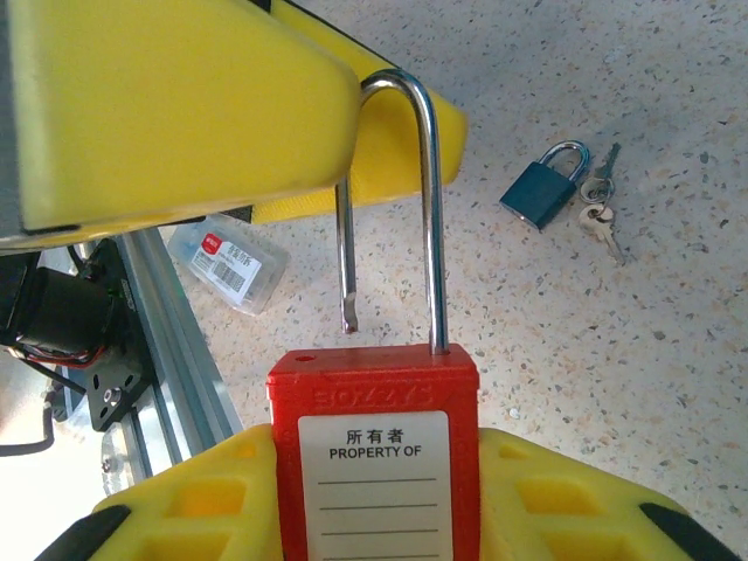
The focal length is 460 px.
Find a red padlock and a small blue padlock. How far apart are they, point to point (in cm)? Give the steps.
Red padlock: at (375, 426), depth ≈ 8.1 cm
Small blue padlock: at (535, 198), depth ≈ 20.5 cm
Difference in the image plane ≈ 9.6 cm
Depth difference = 20.5 - 8.1 = 12.4 cm
Straight-line distance = √(difference in the image plane² + depth difference²) = √(9.6² + 12.4²) = 15.7 cm
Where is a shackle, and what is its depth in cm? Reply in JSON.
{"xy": [393, 78], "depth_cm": 8.9}
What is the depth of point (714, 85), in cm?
18.7
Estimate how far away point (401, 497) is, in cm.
6.5
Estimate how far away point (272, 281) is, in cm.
29.6
